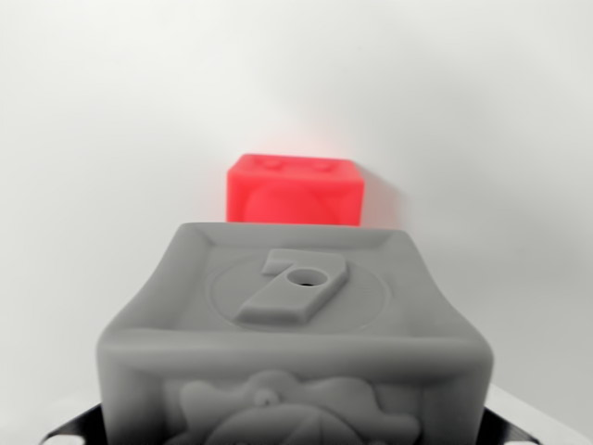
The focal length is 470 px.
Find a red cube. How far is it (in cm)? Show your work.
Pixel: (271, 189)
Edges: (227, 187), (362, 191)
Size in the image = sqrt((362 - 227)^2 + (191 - 187)^2) = 135 px
Real size: about 5.3 cm
Depth = focal length * real size / size in the image = 470 * 5.3 / 135 = 18.5 cm
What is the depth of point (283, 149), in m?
0.226
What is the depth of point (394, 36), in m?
0.213
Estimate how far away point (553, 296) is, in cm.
25.1
